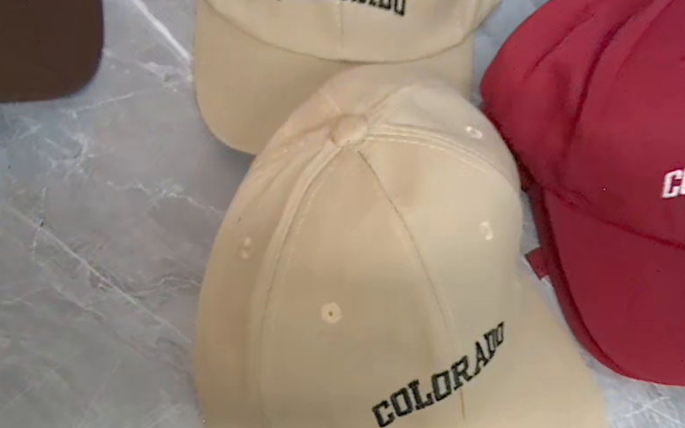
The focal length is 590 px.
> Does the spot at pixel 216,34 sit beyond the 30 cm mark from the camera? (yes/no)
Yes.
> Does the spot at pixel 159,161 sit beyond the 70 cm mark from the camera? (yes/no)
No.
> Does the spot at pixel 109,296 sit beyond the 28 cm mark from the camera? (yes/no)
Yes.
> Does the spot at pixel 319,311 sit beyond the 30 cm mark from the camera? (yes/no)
No.
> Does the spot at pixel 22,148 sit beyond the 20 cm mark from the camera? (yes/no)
Yes.
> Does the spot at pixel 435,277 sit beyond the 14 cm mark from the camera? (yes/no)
Yes.
